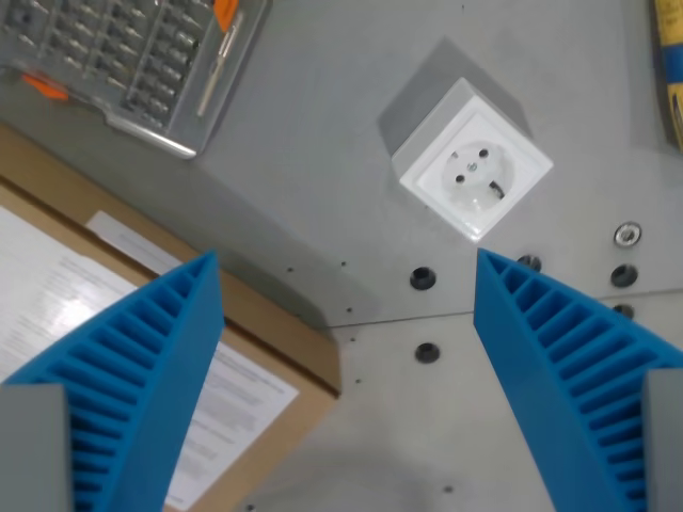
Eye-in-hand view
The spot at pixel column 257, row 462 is 59mm above the table.
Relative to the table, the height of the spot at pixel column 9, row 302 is 58mm.
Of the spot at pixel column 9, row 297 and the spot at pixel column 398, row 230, the spot at pixel column 9, row 297 is higher.
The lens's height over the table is 389mm.
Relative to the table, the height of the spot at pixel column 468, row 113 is 44mm.
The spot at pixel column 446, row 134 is 43mm above the table.
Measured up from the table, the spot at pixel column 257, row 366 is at 61mm.
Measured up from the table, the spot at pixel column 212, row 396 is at 61mm.
